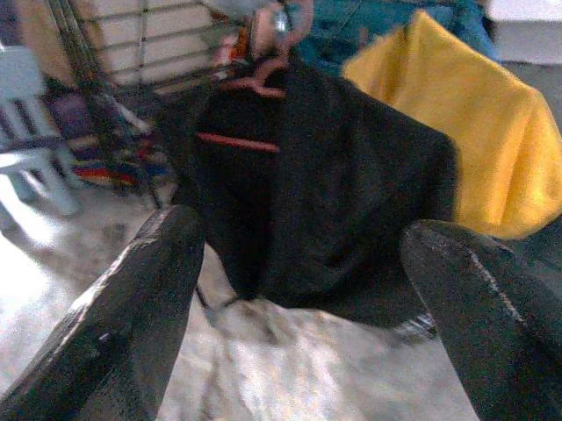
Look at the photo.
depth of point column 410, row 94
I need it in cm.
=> 53.0
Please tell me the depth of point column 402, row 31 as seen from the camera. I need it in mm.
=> 526
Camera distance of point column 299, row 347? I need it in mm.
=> 930
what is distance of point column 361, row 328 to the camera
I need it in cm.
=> 96.4
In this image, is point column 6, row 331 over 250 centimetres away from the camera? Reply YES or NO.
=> NO.
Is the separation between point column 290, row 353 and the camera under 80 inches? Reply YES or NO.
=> YES.
